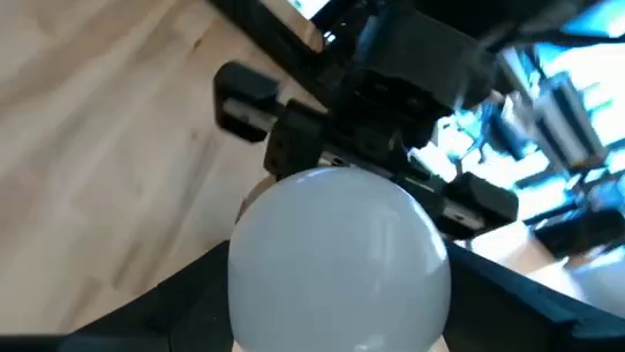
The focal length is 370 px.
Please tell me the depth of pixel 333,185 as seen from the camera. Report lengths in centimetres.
9.0
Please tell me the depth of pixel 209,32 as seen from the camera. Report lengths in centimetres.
48.1
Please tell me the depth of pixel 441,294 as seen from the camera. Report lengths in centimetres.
8.7
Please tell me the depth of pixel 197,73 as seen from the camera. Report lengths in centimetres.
43.5
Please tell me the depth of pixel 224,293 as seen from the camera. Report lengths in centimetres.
8.2
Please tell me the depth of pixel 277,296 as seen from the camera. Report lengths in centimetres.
8.3
